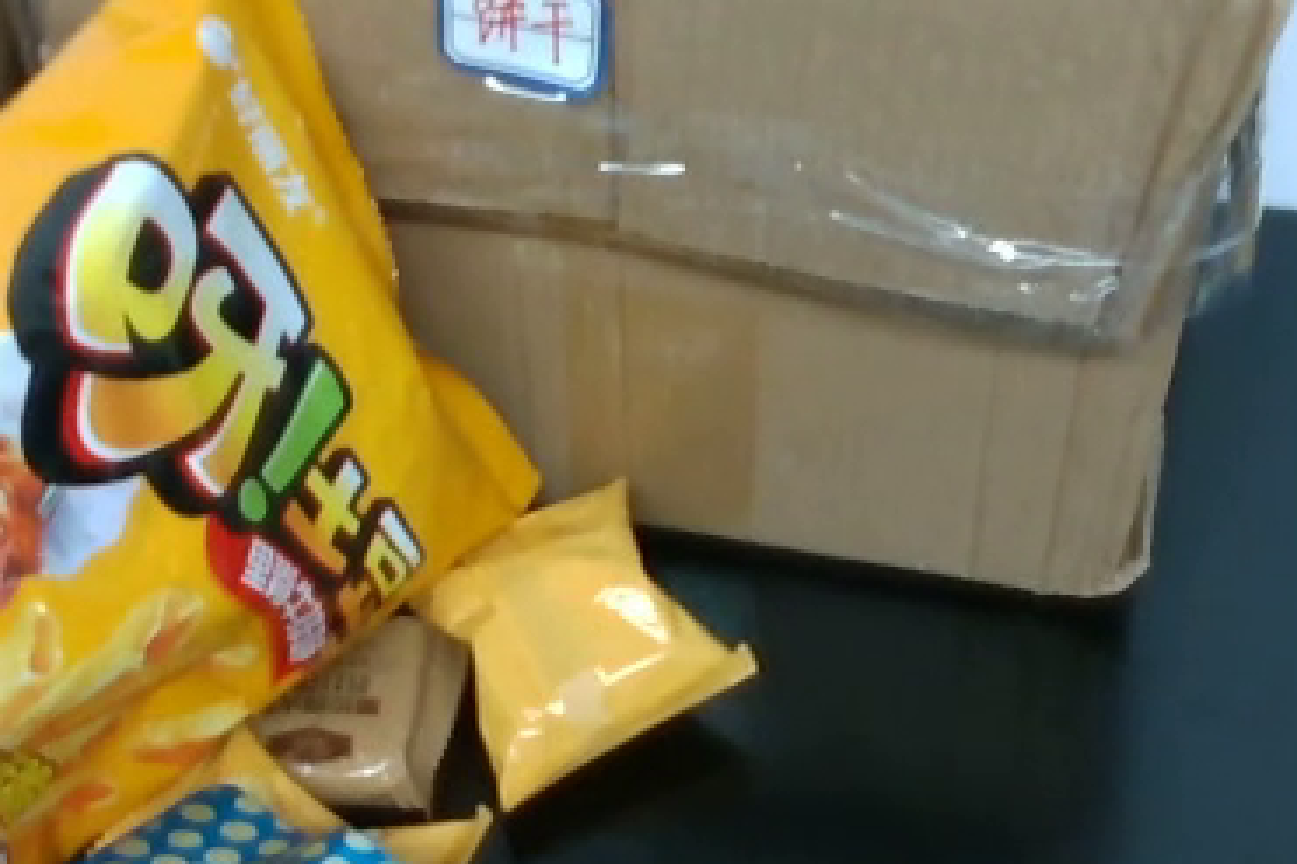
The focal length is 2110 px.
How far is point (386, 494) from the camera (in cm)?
50.9
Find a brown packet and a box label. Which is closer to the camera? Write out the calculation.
Brown packet: pixel (361, 736), depth ≈ 52.2 cm
Box label: pixel (519, 29), depth ≈ 47.2 cm
Depths: 47.2 < 52.2
Closer to the camera: box label
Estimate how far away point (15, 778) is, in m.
0.453
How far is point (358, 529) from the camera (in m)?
0.502
